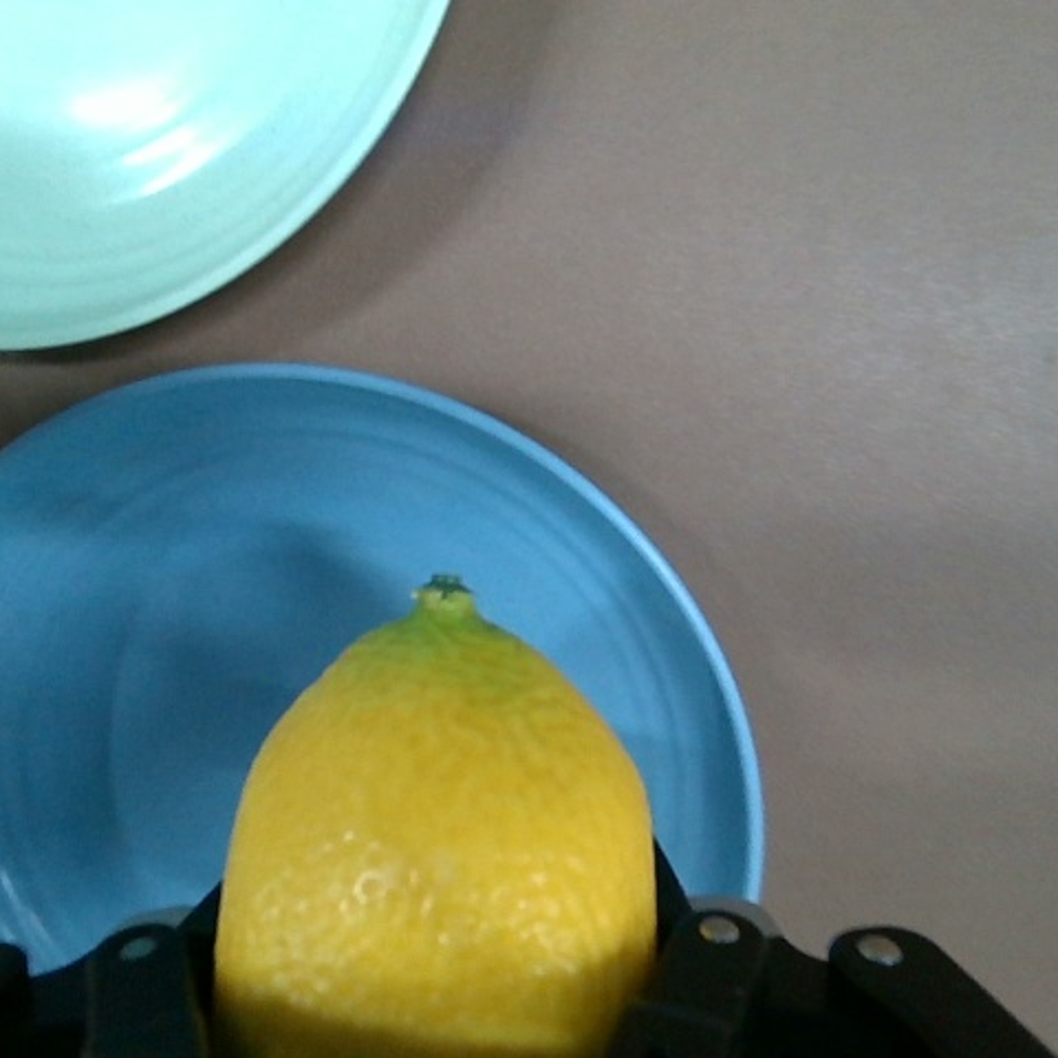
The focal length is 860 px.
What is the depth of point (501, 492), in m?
0.17
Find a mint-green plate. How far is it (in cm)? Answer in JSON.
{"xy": [93, 157], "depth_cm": 17.6}
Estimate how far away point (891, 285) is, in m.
0.18
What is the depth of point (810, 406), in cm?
18.2
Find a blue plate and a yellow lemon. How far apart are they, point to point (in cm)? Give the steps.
Blue plate: pixel (71, 660), depth ~ 19.2 cm
Yellow lemon: pixel (435, 838), depth ~ 9.6 cm
Offset in the image plane ~ 9.2 cm
Depth offset = 19.2 - 9.6 = 9.6 cm
Straight-line distance = sqrt(offset in the image plane**2 + depth offset**2) = sqrt(9.2**2 + 9.6**2) = 13.3 cm
